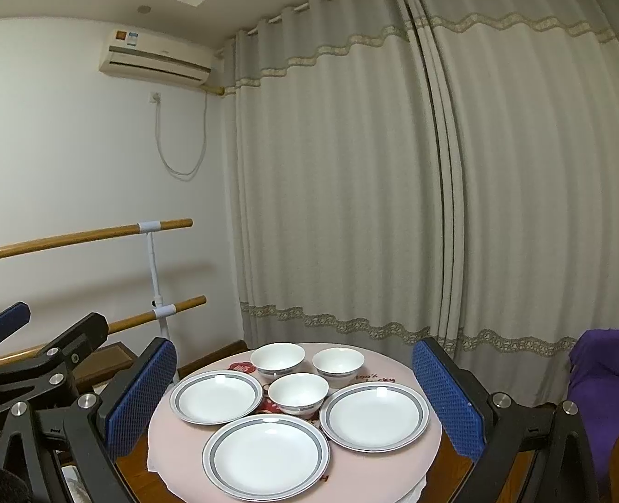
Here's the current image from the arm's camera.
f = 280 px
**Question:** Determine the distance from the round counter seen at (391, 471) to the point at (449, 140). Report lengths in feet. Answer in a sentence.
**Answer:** distance from the round counter seen at (391, 471) to the point at (449, 140) is roughly 4.3ft

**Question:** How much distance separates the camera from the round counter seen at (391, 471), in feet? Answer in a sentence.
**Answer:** The distance between the lens and the round counter seen at (391, 471) is 1.1ft.

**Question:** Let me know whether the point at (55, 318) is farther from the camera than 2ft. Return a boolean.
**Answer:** True

